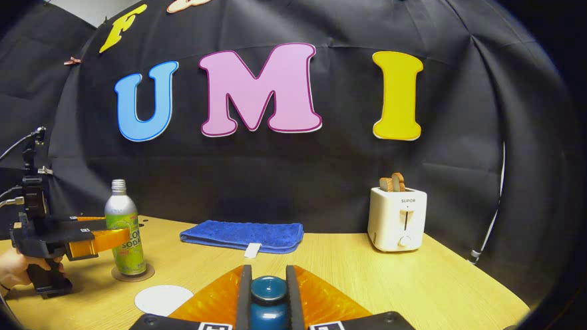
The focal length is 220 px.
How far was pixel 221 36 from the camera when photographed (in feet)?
1.998

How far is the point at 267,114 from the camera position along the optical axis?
63.5 cm

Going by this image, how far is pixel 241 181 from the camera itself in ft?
2.251

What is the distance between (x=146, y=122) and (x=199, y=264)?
0.624 metres

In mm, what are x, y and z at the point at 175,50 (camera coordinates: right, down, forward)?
(-435, -516, 627)

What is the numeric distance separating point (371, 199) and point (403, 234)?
8.41 inches

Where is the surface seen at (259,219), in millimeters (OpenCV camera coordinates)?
(-113, 214, 705)

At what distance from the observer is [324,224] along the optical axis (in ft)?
2.233

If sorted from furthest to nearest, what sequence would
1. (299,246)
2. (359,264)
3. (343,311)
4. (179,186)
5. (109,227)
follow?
(179,186) > (299,246) > (359,264) > (109,227) > (343,311)

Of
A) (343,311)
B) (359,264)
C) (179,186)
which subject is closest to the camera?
(343,311)

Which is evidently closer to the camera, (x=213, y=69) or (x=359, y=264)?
(x=359, y=264)

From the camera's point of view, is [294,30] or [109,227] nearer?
[109,227]

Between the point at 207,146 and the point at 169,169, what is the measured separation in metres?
0.198

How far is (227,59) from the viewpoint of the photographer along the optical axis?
61.1 cm

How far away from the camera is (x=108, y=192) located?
2.462 feet

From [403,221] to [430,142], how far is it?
0.297 metres

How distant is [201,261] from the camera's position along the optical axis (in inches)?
17.32

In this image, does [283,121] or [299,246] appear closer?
[299,246]

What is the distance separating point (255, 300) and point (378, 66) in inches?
26.83

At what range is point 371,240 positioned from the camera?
54.9 centimetres

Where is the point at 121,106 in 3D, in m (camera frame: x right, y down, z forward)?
(-0.719, -0.306, 0.665)

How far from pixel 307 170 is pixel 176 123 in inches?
19.41

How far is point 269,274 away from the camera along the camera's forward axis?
1.302ft
